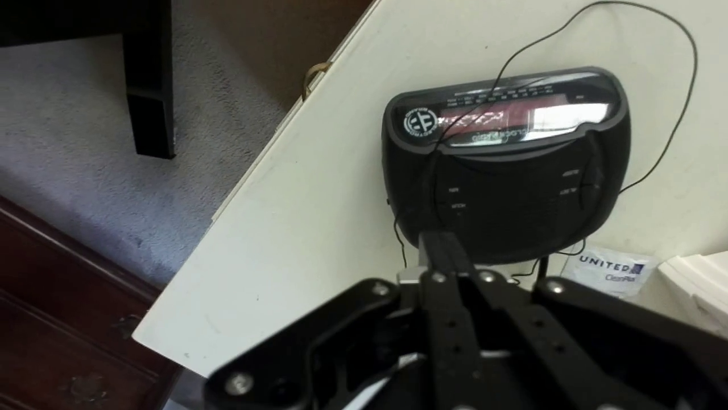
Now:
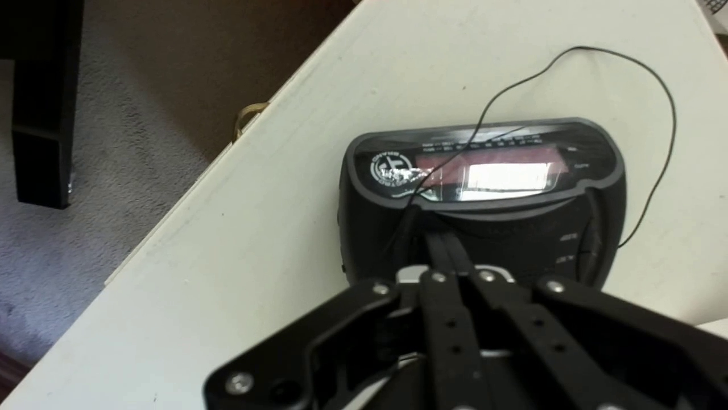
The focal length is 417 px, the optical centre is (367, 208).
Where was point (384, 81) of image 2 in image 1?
[416, 48]
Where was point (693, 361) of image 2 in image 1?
on the gripper
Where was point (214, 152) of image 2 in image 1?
[289, 103]
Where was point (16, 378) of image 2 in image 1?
[150, 297]
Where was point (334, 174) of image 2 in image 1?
[378, 127]
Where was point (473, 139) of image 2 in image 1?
[491, 92]
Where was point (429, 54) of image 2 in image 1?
[453, 22]
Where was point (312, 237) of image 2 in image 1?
[364, 177]
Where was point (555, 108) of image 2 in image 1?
[572, 58]
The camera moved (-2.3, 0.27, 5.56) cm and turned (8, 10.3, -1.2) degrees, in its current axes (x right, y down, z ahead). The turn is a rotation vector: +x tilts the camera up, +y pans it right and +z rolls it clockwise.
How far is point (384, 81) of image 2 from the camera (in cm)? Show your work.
In image 1: (416, 48)
Lens distortion: small
With the camera's turn undone = (416, 48) rotated by (-8, -10.3, 1.2) degrees = (343, 113)
Disparity in x = 343 − 384 = -41 px
Pixels from centre = 343 − 367 = -24 px
Depth = (focal length × move right − pixels from centre × move ahead) ÷ disparity = (417 × (-2.3) − (-24) × 5.56) ÷ (-41) = (-959.1 − (-133.44)) ÷ (-41) = -825.66 ÷ (-41) = 20.1 cm
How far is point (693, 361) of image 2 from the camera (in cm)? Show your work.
In image 1: it moves with the camera, so can't triangulate
Depth ≈ 9.2 cm
